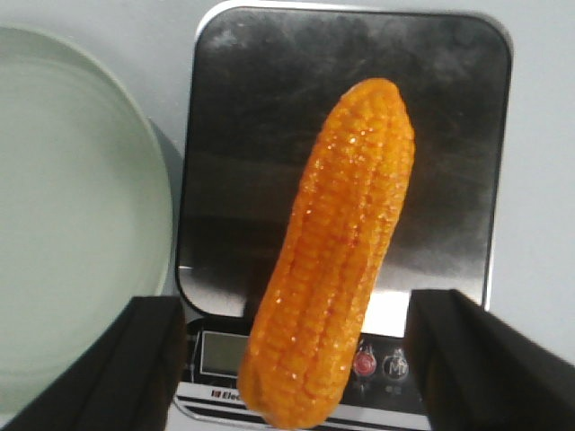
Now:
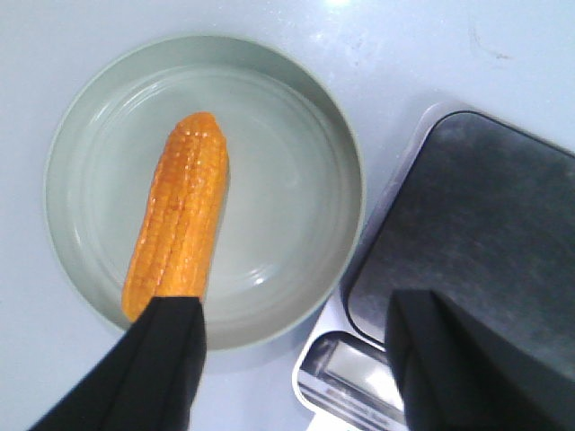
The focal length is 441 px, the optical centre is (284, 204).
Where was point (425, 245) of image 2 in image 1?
[240, 184]
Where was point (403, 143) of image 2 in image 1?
hidden
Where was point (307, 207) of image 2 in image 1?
[125, 192]
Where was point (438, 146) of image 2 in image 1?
[211, 62]
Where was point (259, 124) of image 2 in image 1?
[38, 120]
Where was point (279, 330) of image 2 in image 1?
hidden
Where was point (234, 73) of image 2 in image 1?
out of view
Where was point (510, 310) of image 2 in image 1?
hidden
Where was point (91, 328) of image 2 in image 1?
out of view
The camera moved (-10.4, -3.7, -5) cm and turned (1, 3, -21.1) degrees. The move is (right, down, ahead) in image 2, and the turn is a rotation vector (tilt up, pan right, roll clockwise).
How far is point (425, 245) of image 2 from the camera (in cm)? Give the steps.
Same point in image 1: (240, 184)
Lens distortion: small
Without the rotation = (240, 184) rotated by (-1, -3, 21.1) degrees = (226, 173)
Parallax in x = 226 - 425 = -199 px
Pixels from centre = 226 - 284 = -58 px
Depth = (focal length * move right - pixels from centre * move ahead) / parallax = (441 * (-10.4) - (-58) * (-5)) / (-199) = (-4586.4 - 290) / (-199) = -4876.4 / (-199) = 24.5 cm
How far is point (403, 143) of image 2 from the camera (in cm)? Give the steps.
Same point in image 1: hidden, so can't triangulate
Depth ≈ 28.5 cm
